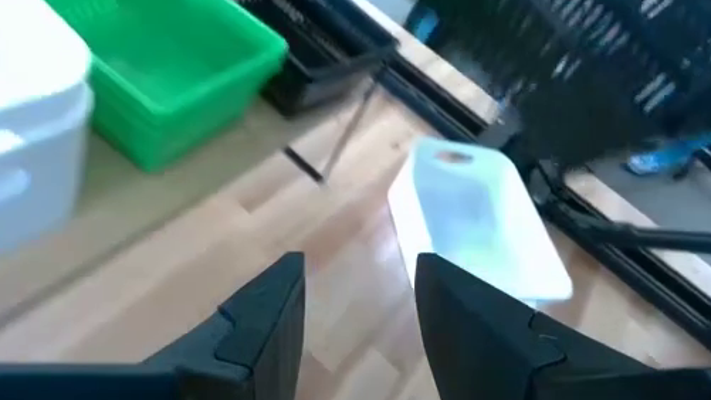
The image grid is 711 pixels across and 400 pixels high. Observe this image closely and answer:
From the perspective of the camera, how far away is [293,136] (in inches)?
14.26

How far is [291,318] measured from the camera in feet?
0.26

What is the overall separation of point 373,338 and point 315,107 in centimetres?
23.0

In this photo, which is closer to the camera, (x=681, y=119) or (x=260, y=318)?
(x=260, y=318)

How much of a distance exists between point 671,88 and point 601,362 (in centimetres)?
18.1

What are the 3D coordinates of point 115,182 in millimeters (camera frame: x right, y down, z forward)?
(-147, -11, 272)

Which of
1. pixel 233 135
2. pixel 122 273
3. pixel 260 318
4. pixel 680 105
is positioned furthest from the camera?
pixel 122 273

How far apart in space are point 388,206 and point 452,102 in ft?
0.88

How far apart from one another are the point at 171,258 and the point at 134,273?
0.04 metres

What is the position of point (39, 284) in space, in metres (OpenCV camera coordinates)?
(-0.160, 0.043, 0.221)

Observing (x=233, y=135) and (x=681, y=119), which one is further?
(x=233, y=135)

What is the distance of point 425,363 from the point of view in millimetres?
459

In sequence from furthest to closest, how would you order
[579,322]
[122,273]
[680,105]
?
[579,322]
[122,273]
[680,105]

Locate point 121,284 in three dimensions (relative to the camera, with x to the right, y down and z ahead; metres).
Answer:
(-0.201, 0.073, 0.382)

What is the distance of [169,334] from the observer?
14.76 inches

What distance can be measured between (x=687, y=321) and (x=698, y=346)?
36mm

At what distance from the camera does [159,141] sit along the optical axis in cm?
24.9

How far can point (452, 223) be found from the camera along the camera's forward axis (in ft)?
1.94

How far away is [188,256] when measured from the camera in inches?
16.69

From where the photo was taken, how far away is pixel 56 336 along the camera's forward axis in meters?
0.34

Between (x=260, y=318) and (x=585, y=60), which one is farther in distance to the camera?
(x=585, y=60)

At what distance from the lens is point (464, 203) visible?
602 millimetres

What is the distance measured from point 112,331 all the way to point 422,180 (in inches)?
14.73
